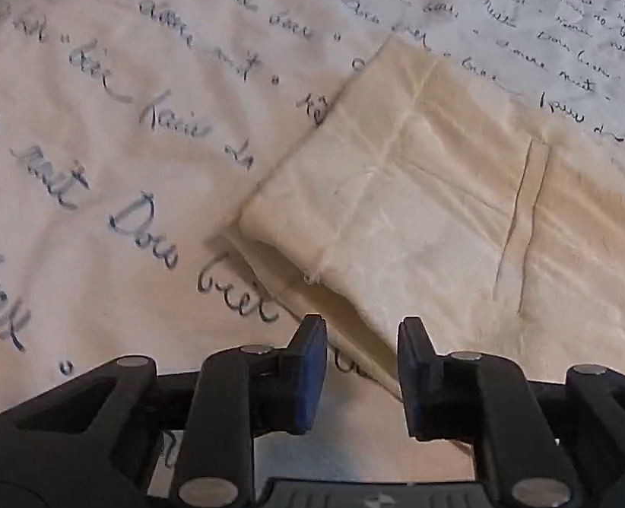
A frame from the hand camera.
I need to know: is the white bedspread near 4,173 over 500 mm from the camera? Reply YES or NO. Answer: NO.
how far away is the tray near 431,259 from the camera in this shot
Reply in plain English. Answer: I can't tell, because I don't see any tray.
